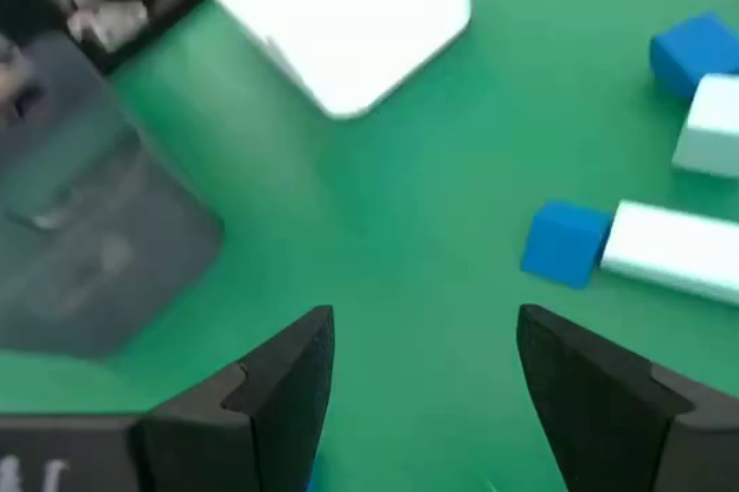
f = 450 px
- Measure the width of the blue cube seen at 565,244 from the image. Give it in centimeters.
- Approx. 3.1 cm
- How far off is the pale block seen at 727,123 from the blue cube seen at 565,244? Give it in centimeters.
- Approx. 8.0 cm
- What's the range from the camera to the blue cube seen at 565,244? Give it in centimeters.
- Approx. 19.8 cm
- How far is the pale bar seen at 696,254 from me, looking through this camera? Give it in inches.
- Approx. 7.0 in
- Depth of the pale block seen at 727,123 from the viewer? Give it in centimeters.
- Approx. 18.3 cm
